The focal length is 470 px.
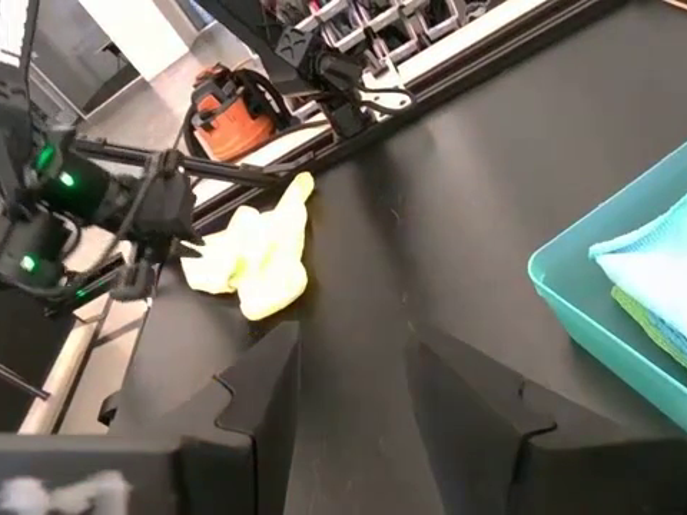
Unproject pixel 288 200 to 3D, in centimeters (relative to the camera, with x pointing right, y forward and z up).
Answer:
(-7.2, 59.6, 7.3)

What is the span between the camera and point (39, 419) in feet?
7.224

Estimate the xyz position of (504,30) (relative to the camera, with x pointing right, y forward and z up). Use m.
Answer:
(0.204, 0.609, 0.290)

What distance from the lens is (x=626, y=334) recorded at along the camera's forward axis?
30.9cm

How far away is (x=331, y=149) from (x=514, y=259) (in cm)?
34.1

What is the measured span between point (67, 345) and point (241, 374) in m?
3.008

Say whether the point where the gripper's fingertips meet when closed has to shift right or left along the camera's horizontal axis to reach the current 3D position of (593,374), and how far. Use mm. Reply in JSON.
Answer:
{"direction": "right", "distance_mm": 155}

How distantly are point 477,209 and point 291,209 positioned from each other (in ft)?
0.762

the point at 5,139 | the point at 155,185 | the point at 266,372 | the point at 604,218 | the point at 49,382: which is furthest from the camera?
the point at 49,382

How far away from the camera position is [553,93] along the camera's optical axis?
51.2 centimetres

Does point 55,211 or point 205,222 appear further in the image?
point 205,222

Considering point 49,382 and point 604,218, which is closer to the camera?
point 604,218

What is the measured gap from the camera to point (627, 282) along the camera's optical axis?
26.3 centimetres

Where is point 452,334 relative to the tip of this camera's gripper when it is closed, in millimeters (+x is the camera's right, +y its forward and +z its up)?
(83, 263, -41)

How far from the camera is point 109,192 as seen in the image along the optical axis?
450 millimetres

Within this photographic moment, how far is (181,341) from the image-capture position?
0.547 meters

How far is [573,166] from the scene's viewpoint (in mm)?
428

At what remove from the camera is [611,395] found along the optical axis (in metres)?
0.289

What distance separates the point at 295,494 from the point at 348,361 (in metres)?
0.115

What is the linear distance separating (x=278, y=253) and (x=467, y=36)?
16.39 inches

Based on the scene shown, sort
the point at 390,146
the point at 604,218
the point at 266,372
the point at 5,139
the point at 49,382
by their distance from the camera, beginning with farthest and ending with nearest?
the point at 49,382
the point at 390,146
the point at 5,139
the point at 604,218
the point at 266,372

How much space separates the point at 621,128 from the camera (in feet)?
1.413

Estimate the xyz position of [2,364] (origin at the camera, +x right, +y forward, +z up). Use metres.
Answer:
(-1.756, 2.226, -0.549)

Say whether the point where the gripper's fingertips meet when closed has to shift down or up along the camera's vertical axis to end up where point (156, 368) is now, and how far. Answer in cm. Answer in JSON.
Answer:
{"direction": "down", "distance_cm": 11.3}

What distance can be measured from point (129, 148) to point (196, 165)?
92 millimetres

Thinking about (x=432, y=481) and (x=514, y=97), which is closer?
(x=432, y=481)

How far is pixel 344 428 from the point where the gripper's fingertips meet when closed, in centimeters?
27.7
